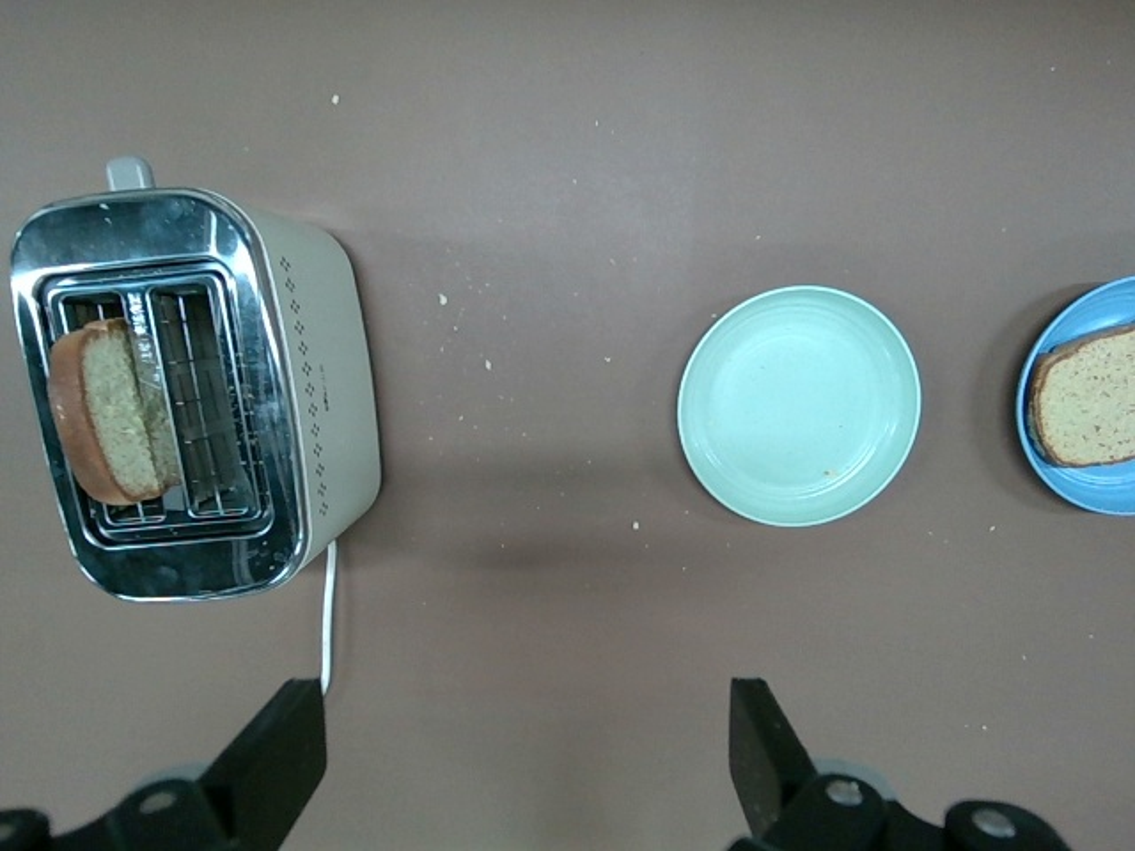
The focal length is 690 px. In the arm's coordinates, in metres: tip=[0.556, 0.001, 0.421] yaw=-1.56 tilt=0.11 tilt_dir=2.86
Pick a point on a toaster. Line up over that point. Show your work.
Toaster: at (234, 296)
Where the gripper would land: (576, 409)
Error right in the picture ≈ -0.190 m
Error up in the picture ≈ 0.098 m
Picture right, in the arm's axes = (cos(yaw), sin(yaw)) = (cos(-1.56), sin(-1.56)) = (0.011, -1.000)
Picture up, in the arm's axes = (-sin(yaw), cos(yaw)) = (1.000, 0.011)
Move = error right × picture right + error up × picture up = -0.190 × (0.011, -1.000) + 0.098 × (1.000, 0.011) = (0.096, 0.191) m
Goal = tip + move = (0.556, 0.001) + (0.096, 0.191) = (0.652, 0.192) m
Length of the move = √(0.096² + 0.191²) = 0.214 m
Lined up before the move (within 0.02 m)? 0.214 ≥ 0.02, so no
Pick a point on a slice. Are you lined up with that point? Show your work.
Slice: at (116, 435)
Where the gripper would land: (576, 409)
Error right in the picture ≈ -0.250 m
Error up in the picture ≈ 0.024 m, ignoring height (the point only appears below the landing spot because of the viewpoint)
Picture right, in the arm's axes = (cos(yaw), sin(yaw)) = (cos(-1.56), sin(-1.56)) = (0.011, -1.000)
Picture up, in the arm's axes = (-sin(yaw), cos(yaw)) = (1.000, 0.011)
Move = error right × picture right + error up × picture up = -0.250 × (0.011, -1.000) + 0.024 × (1.000, 0.011) = (0.021, 0.250) m
Goal = tip + move = (0.556, 0.001) + (0.021, 0.250) = (0.577, 0.251) m
Length of the move = √(0.021² + 0.250²) = 0.251 m
Lined up (within 0.02 m)? 0.251 ≥ 0.02, so no
